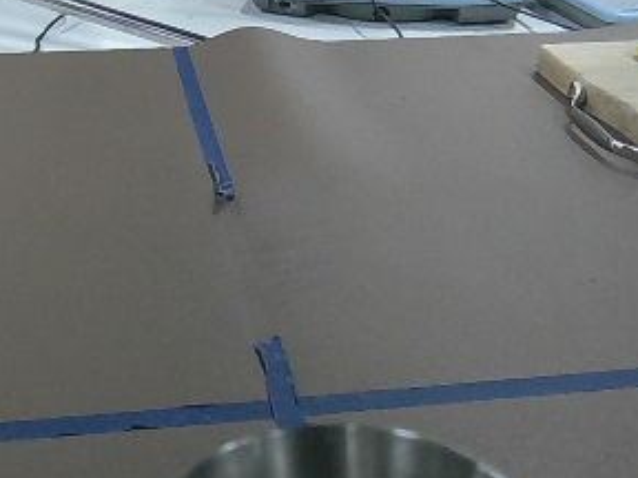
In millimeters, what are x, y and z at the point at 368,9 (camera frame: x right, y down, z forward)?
(53, -247, 1122)

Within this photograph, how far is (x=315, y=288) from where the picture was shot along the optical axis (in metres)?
0.405

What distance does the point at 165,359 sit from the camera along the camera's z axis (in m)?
0.357

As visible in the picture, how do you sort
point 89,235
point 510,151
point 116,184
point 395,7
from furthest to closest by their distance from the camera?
point 395,7 > point 510,151 > point 116,184 > point 89,235

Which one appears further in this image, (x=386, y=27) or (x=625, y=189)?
(x=386, y=27)

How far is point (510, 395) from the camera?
1.138 feet

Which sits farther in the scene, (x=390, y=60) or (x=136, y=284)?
(x=390, y=60)

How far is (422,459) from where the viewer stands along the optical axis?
0.698 ft

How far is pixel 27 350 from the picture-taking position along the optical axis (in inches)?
14.06

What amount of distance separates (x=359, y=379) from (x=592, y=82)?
30.1 cm

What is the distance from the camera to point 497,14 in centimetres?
112.5

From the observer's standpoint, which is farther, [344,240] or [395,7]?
[395,7]

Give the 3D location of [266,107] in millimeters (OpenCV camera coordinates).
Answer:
(-30, -75, 583)

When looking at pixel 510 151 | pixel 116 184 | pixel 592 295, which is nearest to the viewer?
pixel 592 295

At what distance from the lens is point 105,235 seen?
0.439 m

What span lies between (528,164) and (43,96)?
275mm

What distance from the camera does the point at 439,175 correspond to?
505mm

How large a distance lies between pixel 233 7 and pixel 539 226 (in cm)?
77.4

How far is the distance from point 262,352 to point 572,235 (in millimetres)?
163

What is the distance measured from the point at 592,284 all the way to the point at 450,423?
0.114m

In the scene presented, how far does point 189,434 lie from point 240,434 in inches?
0.63

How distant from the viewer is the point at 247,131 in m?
0.551

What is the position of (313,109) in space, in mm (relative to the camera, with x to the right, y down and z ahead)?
(-3, -73, 582)
